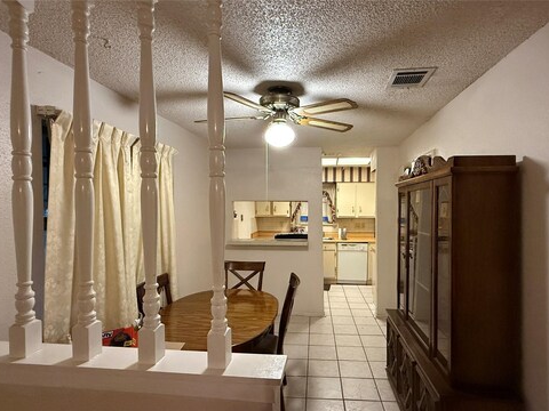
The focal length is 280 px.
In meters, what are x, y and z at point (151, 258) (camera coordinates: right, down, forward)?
(-0.34, 0.15, 0.82)

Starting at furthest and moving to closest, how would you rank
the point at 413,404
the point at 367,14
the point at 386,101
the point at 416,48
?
the point at 386,101
the point at 413,404
the point at 416,48
the point at 367,14

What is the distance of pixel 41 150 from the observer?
1.66 metres

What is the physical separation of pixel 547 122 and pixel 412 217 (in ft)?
3.42

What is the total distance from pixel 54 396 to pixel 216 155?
814mm

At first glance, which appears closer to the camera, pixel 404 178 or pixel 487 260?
pixel 487 260

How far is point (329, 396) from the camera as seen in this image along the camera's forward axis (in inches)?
89.2

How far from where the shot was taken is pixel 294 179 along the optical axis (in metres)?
4.07

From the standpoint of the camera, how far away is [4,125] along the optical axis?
4.70 ft

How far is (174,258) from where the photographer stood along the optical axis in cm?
270

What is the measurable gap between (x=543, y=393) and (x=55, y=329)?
7.99 feet

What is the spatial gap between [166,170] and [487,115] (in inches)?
101

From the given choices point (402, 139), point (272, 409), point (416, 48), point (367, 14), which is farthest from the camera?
point (402, 139)

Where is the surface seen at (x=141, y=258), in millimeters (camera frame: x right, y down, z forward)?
(-1023, 414, 2302)

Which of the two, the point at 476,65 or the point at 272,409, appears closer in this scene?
the point at 272,409

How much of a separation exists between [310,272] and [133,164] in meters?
2.71

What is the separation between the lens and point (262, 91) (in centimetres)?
203

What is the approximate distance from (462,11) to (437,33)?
0.51 feet

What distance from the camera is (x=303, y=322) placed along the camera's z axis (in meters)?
3.80

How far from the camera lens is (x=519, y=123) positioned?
138 centimetres

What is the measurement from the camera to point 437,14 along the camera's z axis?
46.0 inches

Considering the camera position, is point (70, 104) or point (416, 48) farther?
point (70, 104)

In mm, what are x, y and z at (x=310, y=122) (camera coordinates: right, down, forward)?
(287, -637, 2155)
